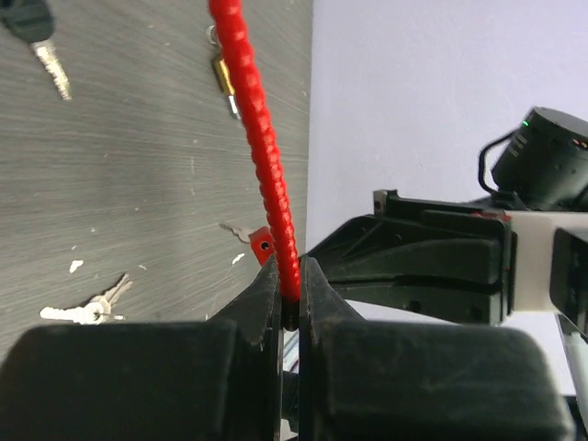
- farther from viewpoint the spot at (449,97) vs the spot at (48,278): The spot at (449,97).
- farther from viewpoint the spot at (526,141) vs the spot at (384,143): The spot at (384,143).
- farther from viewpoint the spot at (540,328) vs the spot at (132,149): The spot at (540,328).
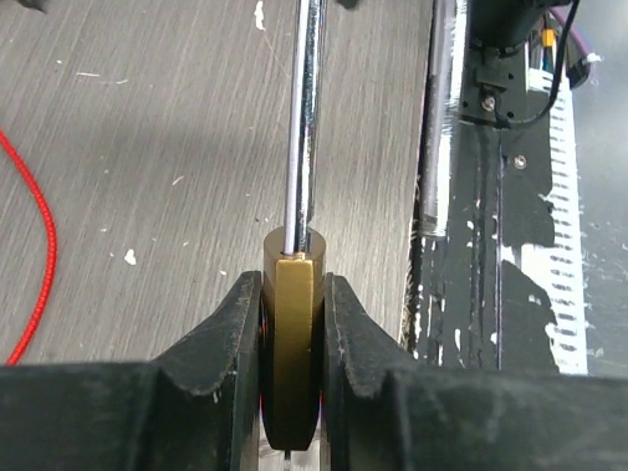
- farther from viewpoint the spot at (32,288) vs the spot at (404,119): The spot at (404,119).
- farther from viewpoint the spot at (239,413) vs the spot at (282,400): The spot at (282,400).
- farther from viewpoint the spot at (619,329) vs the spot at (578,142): The spot at (578,142).
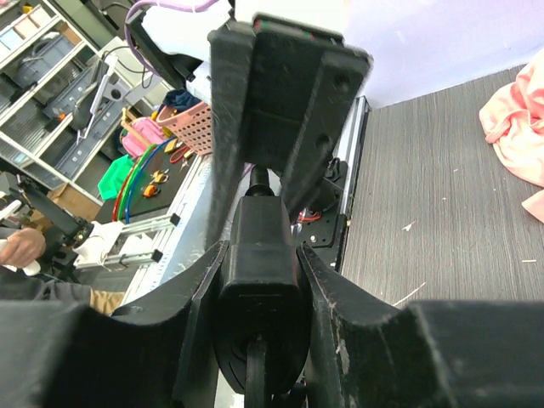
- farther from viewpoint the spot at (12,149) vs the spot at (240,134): The spot at (12,149).
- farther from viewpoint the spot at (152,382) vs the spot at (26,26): The spot at (26,26).
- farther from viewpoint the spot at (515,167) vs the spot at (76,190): The spot at (76,190).
